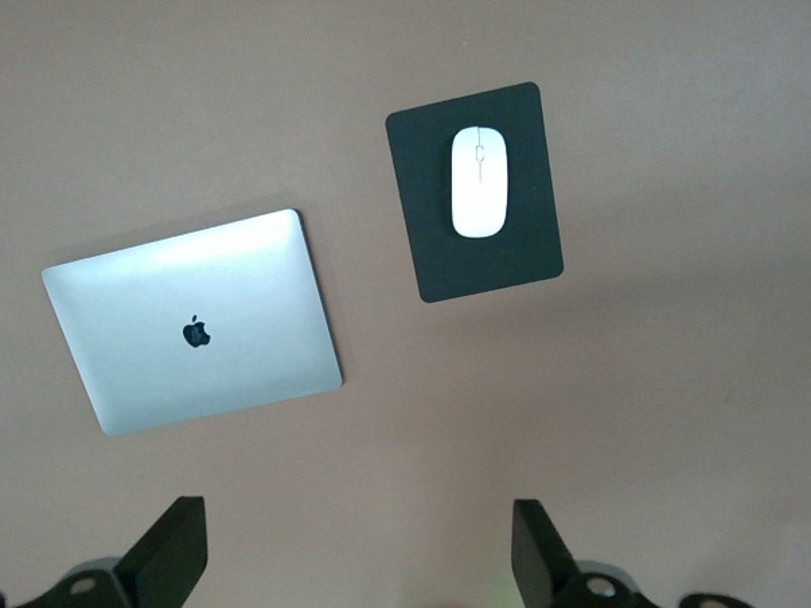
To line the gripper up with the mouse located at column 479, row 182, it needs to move 0.10m right.
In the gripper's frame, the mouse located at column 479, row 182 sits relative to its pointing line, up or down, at 0.18m up.
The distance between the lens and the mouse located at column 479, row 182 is 0.54m.
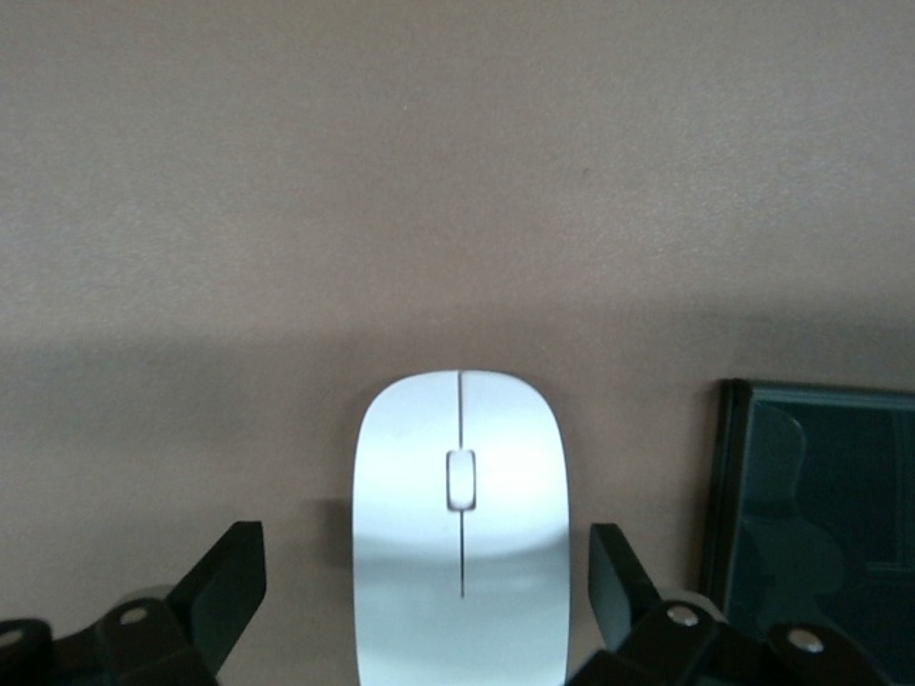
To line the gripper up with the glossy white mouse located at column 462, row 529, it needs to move 0.01m right.
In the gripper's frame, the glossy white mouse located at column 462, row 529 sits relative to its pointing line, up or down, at 0.02m up.
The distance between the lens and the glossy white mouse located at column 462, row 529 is 0.13m.
